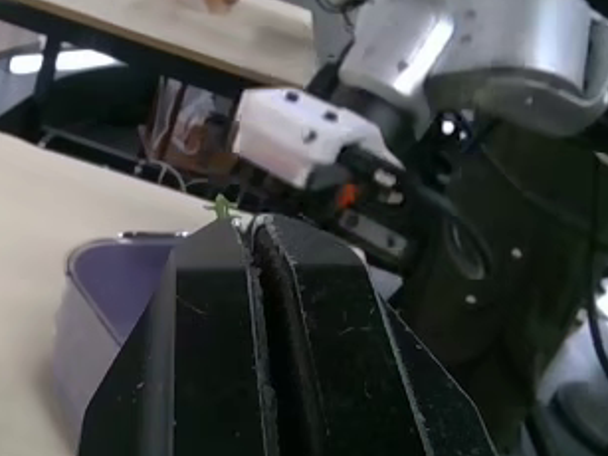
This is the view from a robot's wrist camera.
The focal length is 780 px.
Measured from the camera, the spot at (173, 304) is 7.0cm away.
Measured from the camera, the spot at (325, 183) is 32.4cm away.
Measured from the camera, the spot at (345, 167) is 32.8cm away.
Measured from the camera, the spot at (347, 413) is 6.2cm away.
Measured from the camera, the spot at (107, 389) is 6.8cm away.
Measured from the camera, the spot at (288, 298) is 7.3cm away.
